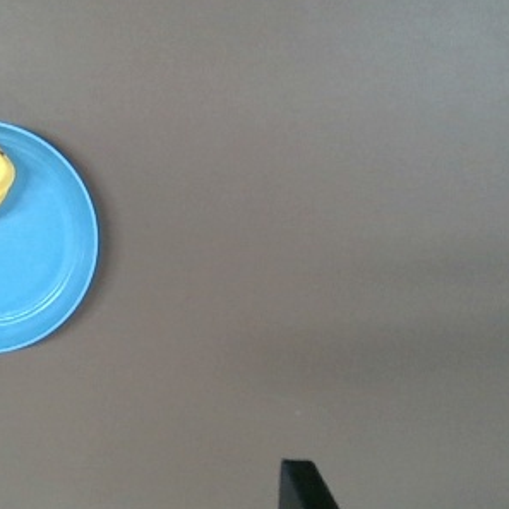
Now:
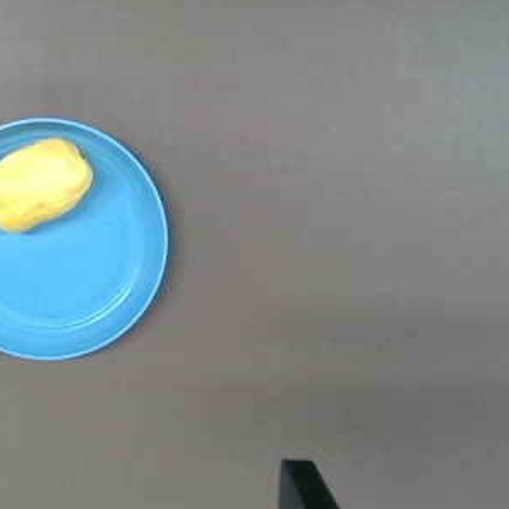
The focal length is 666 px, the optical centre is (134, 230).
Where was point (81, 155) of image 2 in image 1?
[0, 151]
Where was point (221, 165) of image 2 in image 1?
[142, 144]
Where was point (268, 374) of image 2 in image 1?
[215, 343]
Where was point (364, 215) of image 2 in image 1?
[290, 176]
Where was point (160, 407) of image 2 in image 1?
[114, 385]
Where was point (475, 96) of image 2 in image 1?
[389, 44]
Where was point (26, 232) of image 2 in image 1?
out of view
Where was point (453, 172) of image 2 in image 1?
[375, 122]
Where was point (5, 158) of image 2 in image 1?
out of view
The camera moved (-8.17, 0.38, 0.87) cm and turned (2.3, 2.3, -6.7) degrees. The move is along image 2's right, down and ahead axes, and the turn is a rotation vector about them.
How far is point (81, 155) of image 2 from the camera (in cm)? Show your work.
In image 1: (0, 151)
Lens distortion: small
Without the rotation = (0, 151) rotated by (-2.3, -2.3, 6.7) degrees = (-19, 161)
Shift in x = -19 - 81 = -100 px
Pixels from centre = -19 - 134 = -153 px
Depth = (focal length * move right - pixels from centre * move ahead) / shift = (666 * (-8.17) - (-153) * 0.87) / (-100) = (-5441.22 - (-133.11)) / (-100) = -5308.11 / (-100) = 53.1 cm
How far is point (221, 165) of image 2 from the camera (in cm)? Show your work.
In image 1: (142, 144)
Lens distortion: small
Without the rotation = (142, 144) rotated by (-2.3, -2.3, 6.7) degrees = (124, 171)
Shift in x = 124 - 221 = -97 px
Pixels from centre = 124 - 134 = -10 px
Depth = (focal length * move right - pixels from centre * move ahead) / shift = (666 * (-8.17) - (-10) * 0.87) / (-97) = (-5441.22 - (-8.7)) / (-97) = -5432.52 / (-97) = 56.0 cm
